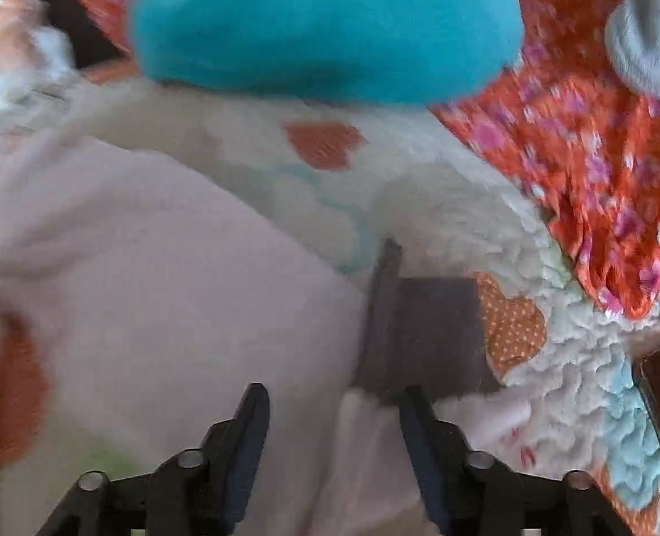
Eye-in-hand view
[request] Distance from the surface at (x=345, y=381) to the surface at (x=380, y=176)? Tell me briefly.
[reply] The Euclidean distance from the surface at (x=380, y=176) to the surface at (x=345, y=381) measures 12.9 centimeters.
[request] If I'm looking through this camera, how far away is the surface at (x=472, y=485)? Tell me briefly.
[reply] The z-distance from the camera to the surface at (x=472, y=485) is 6.3 centimeters.
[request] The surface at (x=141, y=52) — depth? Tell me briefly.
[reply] From where the picture was taken, the surface at (x=141, y=52) is about 24.9 centimeters away.
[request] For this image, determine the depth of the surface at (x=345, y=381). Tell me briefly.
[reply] Seen from the camera, the surface at (x=345, y=381) lies at a depth of 13.3 centimeters.
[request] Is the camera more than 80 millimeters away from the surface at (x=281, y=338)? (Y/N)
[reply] Y
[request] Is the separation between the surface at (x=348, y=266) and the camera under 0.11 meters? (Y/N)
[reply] N
